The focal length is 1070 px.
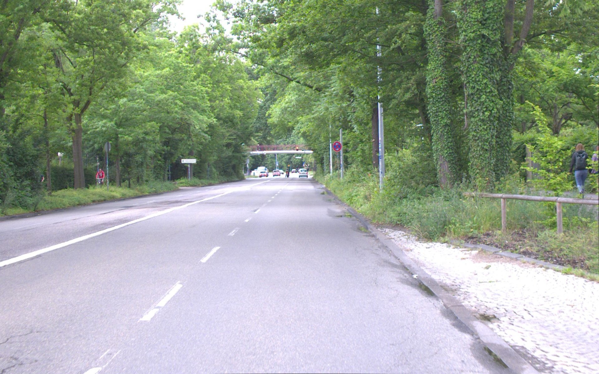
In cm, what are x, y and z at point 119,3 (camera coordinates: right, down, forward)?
(-768, -770, 4612)

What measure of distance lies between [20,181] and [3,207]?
2.89 meters

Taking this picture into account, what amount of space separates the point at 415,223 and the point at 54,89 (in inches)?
1197

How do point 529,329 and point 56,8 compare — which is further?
point 56,8

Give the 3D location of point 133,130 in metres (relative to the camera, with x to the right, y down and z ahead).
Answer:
(-10.48, -3.38, 68.27)

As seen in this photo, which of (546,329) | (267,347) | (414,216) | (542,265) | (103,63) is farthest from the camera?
(103,63)

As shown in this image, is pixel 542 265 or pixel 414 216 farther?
pixel 414 216

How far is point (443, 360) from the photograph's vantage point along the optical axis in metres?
8.13

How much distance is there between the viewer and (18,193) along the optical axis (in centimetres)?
3849

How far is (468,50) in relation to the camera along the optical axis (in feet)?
81.2

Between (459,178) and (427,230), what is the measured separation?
3540 mm

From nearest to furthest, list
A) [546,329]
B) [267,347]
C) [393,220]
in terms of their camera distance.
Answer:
[267,347]
[546,329]
[393,220]

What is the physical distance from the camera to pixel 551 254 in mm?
14882

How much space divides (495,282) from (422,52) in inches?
506

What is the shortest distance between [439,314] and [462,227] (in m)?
8.67

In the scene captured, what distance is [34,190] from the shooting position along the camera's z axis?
43.1 meters

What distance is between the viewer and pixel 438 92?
22706 millimetres

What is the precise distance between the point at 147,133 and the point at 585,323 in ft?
219

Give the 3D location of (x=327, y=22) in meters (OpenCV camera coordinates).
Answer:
(0.71, -3.75, 25.18)

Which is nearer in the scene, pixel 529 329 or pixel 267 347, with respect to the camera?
pixel 267 347

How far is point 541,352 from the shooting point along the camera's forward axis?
8358mm

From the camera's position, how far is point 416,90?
79.5 feet

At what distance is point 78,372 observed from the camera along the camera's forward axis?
771cm
